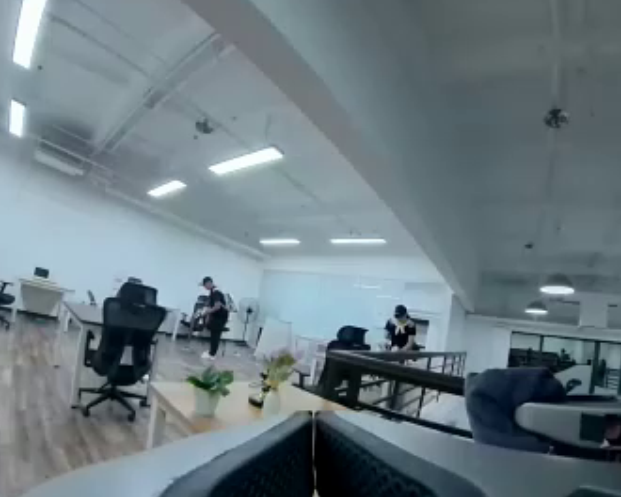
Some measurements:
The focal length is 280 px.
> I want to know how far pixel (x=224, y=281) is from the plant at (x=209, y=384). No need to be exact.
Around 595 centimetres
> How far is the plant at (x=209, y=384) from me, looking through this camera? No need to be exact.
Around 87 centimetres
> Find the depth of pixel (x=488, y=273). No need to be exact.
Around 537 centimetres
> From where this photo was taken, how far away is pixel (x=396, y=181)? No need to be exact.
Around 185 centimetres
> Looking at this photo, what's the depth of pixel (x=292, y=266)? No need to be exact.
Around 661 centimetres
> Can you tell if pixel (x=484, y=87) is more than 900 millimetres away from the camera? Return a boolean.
True
